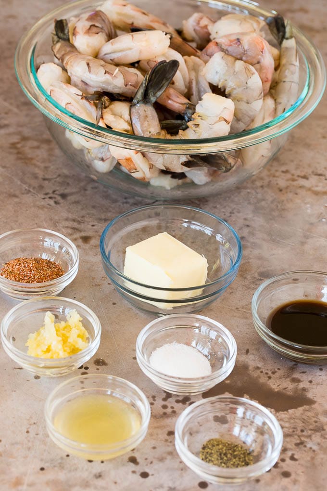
### Check whether the width of the bowl of pepper at [228, 439] is under 40 mm.
no

### What would you say the width of the bowl of salt at [185, 353] is? I need it in mm. Leave out the unit.
69

### 42 mm of clearance, enough for the bowl of lemon juice at [96, 416]?
no

### The small glass bowl at [188, 234] — how wide is it in reality? I need it in mm. Leave out the unit.
109

